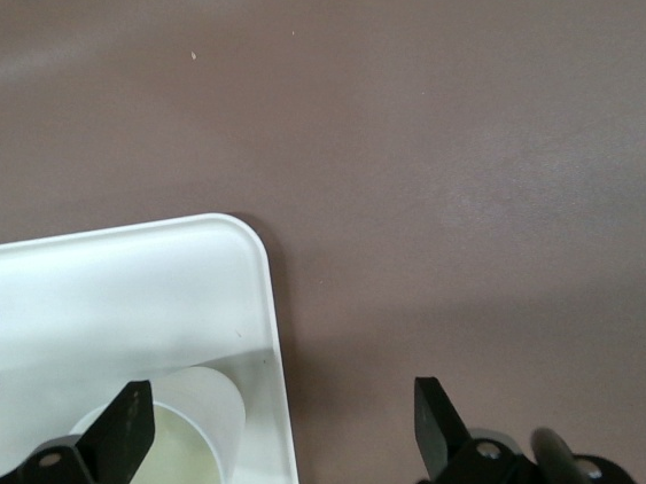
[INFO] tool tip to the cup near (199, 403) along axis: 5 cm.
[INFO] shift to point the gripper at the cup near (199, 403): Left: 5 cm; down: 4 cm.
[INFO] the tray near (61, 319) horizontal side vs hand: Left.
